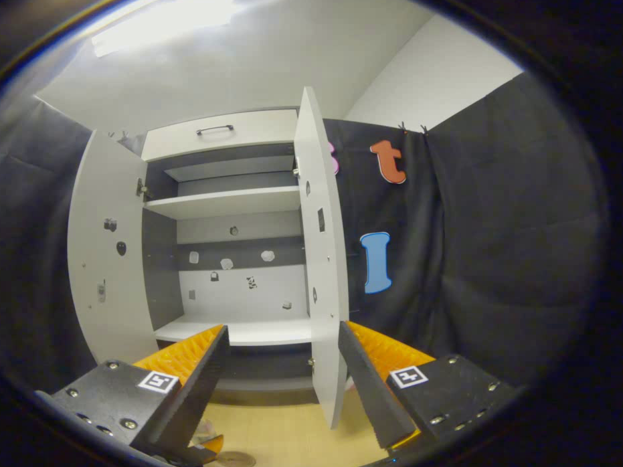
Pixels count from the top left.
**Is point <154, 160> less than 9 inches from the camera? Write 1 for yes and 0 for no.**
0

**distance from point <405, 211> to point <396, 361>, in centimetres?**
103.7

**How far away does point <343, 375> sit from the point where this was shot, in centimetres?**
26.8

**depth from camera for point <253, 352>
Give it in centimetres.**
69.9

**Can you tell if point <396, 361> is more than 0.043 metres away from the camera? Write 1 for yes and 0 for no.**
1

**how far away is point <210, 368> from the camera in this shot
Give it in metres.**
0.089

